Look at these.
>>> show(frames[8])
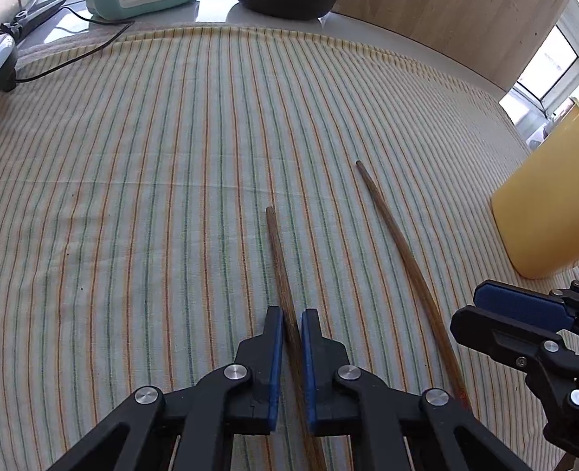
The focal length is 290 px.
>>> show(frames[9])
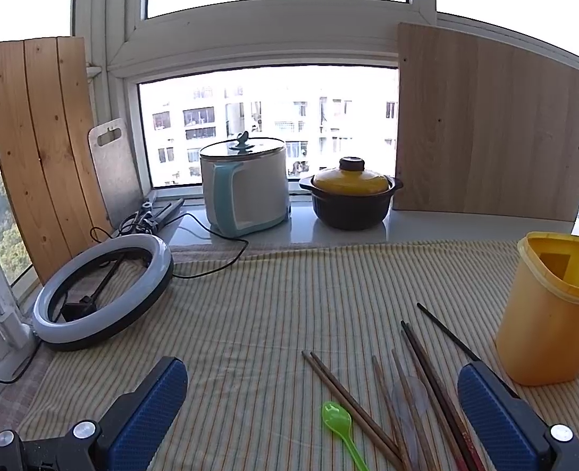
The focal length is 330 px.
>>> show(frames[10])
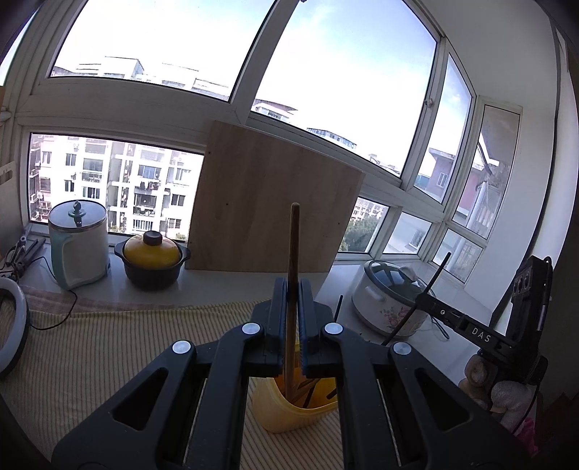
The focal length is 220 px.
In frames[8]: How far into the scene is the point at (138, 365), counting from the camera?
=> It's about 10.0 cm away.
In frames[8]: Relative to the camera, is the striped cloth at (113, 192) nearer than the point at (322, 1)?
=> Yes.
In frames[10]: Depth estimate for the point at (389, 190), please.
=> 95.8 cm, roughly.
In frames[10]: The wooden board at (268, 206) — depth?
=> Roughly 64.5 cm.
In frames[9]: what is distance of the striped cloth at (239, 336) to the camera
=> 37.4 cm or so.
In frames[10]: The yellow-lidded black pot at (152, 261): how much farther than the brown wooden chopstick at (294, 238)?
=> Approximately 30.9 cm.
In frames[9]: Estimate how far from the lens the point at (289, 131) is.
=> 75.6 cm from the camera.
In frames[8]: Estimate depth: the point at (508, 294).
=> I'd estimate 11.1 cm.
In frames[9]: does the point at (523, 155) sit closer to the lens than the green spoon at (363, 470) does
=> No.
